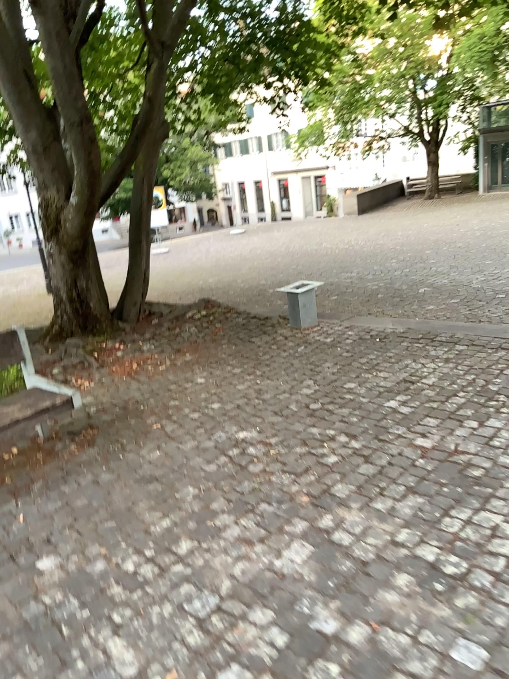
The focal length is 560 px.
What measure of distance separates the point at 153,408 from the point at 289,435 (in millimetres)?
1121

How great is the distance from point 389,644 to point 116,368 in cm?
361

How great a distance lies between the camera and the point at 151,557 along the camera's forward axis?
7.62 feet

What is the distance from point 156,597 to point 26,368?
6.26 feet

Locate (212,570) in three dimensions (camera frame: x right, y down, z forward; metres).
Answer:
(-0.17, 0.91, 2.20)

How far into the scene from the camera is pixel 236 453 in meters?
3.13

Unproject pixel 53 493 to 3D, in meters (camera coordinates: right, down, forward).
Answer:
(-1.06, 0.81, 2.94)

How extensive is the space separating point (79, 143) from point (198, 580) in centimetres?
359

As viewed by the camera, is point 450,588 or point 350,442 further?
point 350,442

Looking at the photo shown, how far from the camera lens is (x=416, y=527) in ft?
7.49

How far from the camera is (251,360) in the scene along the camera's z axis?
4.69 metres

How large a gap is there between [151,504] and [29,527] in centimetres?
57

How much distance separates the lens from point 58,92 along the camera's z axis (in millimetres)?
4359

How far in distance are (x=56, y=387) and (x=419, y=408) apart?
213 cm

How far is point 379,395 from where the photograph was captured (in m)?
3.66

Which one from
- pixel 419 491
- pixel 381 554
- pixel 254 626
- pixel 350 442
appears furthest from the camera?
pixel 350 442

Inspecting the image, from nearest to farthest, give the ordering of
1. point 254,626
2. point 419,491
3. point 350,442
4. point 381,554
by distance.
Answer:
point 254,626
point 381,554
point 419,491
point 350,442

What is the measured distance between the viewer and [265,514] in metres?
2.51

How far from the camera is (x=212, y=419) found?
11.9 feet

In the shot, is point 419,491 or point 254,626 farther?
point 419,491

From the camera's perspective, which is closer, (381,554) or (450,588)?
(450,588)

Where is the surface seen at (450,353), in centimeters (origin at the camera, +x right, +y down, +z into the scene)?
(148, 12, 428)

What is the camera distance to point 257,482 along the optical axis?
110 inches
